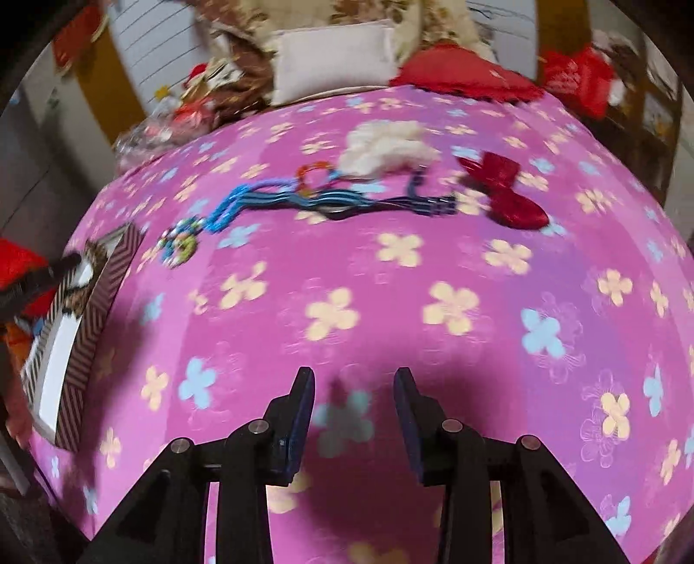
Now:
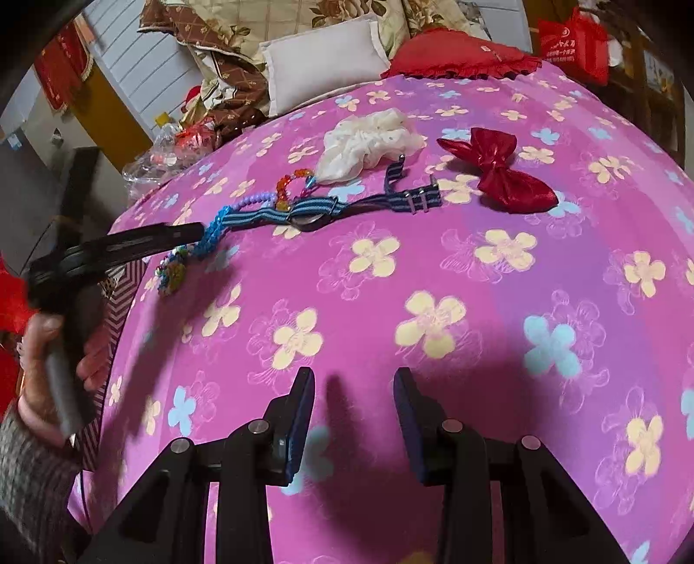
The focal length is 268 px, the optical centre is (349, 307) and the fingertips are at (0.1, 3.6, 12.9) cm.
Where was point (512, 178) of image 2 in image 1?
[515, 200]
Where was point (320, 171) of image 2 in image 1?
[344, 166]
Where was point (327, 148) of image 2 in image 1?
[351, 146]
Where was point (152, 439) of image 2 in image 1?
[156, 415]
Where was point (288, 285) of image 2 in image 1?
[318, 266]
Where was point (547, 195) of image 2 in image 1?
[541, 216]
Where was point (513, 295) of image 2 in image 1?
[513, 292]
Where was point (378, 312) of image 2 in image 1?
[407, 295]
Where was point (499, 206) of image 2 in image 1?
[502, 221]
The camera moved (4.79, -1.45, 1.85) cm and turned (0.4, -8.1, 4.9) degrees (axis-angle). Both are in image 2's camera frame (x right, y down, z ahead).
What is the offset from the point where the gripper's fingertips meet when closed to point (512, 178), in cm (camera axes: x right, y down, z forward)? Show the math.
Match in image 1: (515, 200)
Lens distortion: too large to triangulate
Depth ≈ 15.6 cm
Right of the camera ≈ 12.2 cm
Down from the camera ≈ -9.7 cm
From the fingertips = (right, down, depth) − fingertips = (12.2, -9.7, 15.6) − (0.1, 3.6, 12.9) = (12.1, -13.3, 2.7) cm
Between the fingers? no
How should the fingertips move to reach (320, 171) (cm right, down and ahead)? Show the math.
Match in image 1: (344, 166)
Lens distortion: large, but it mostly cancels out here
Corrected for the turn = (344, 166) rotated by (-0.4, 8.1, -4.9) degrees = (370, 167)
Disparity in x = 370 − 320 = 50 px
Pixels from centre = 370 − 349 = 21 px
Depth = (focal length × move right − pixels from centre × move ahead) / disparity = (268 × 4.79 − 21 × 1.85) / 50 = (1283.72 − 38.85) / 50 = 1244.87 / 50 = 24.9 cm
Right of the camera ≈ -2.9 cm
Down from the camera ≈ -14.1 cm
From the fingertips = (right, down, depth) − fingertips = (-2.9, -14.1, 24.9) − (0.1, 3.6, 12.9) = (-3.0, -17.7, 12.0) cm
Between the fingers? no
